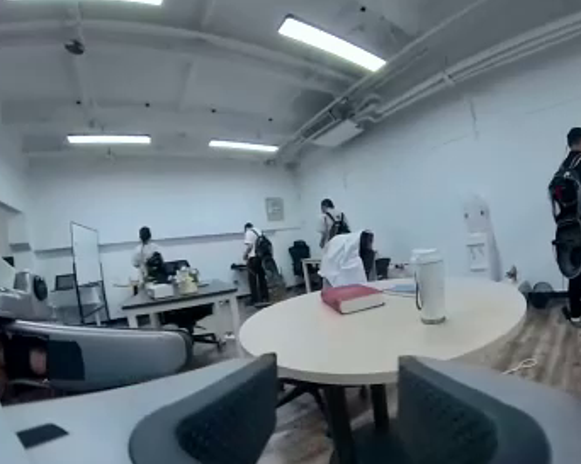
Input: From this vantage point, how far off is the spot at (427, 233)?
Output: 343.7 centimeters
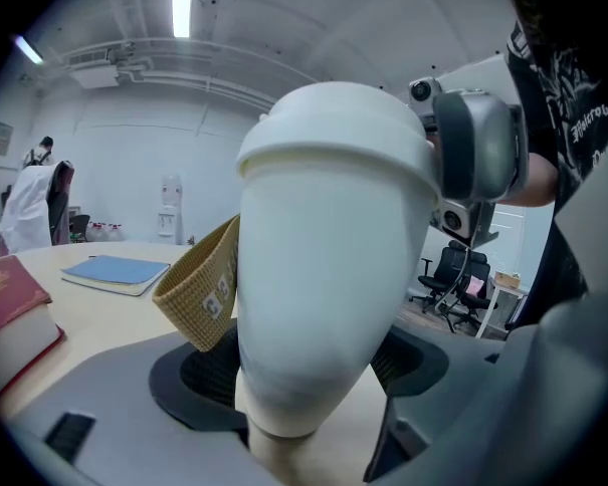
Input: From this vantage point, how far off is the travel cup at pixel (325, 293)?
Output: 5.7 centimeters
